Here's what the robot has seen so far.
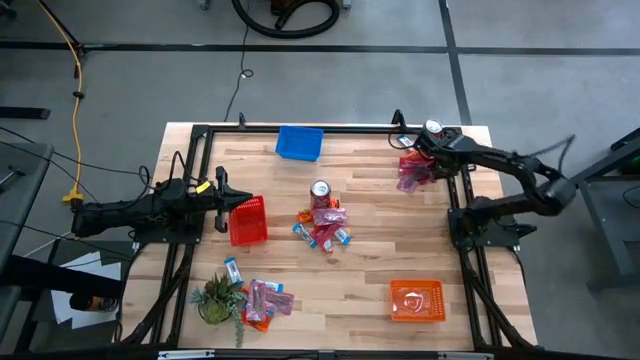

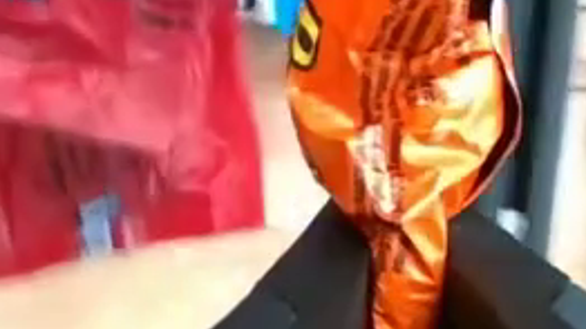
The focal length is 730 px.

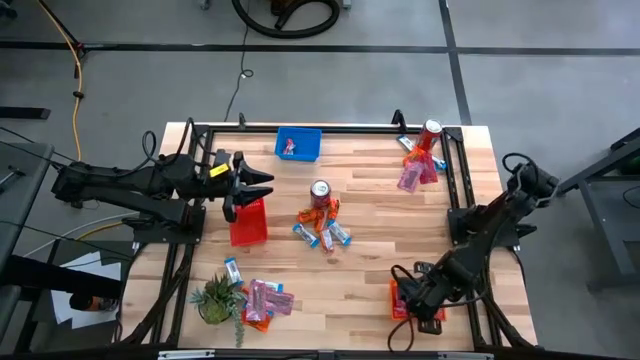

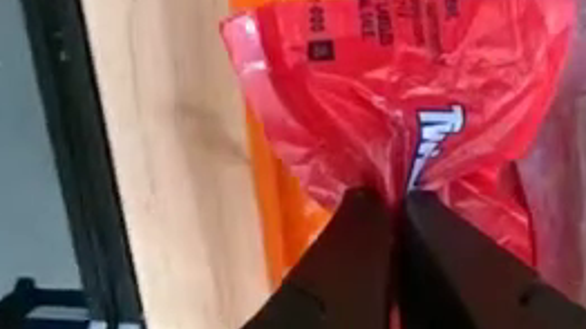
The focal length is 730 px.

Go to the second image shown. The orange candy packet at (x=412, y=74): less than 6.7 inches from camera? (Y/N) Y.
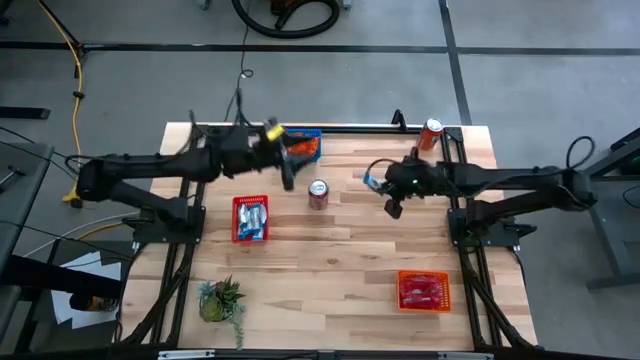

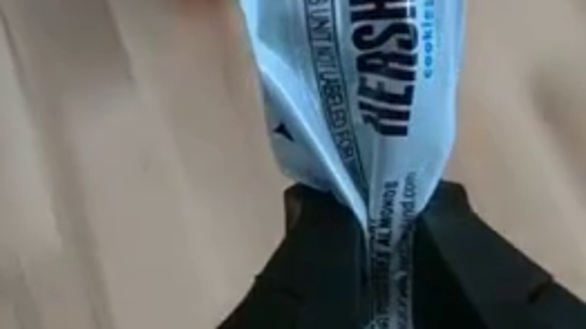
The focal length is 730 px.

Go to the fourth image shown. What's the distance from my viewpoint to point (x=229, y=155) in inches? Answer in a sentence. The depth of point (x=229, y=155) is 8.4 inches.
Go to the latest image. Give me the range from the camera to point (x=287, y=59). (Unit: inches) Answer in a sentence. The camera is separated from point (x=287, y=59) by 3.8 inches.
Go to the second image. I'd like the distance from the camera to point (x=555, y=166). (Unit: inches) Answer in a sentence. Along the camera's viewing axis, point (x=555, y=166) is 6.2 inches out.
